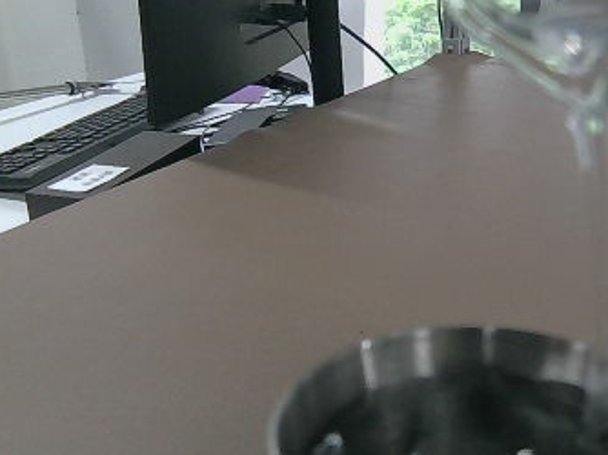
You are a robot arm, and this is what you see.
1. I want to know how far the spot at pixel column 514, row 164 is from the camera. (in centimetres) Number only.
81.7
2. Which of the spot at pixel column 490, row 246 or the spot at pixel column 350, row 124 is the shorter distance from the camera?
spot at pixel column 490, row 246
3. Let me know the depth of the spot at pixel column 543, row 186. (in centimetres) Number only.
75.6
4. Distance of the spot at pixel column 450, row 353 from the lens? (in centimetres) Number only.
19.3
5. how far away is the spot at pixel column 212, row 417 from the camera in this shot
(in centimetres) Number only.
46.8
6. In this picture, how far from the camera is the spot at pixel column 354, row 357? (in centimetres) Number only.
19.6
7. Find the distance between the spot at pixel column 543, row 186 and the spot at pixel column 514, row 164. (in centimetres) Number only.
6.7
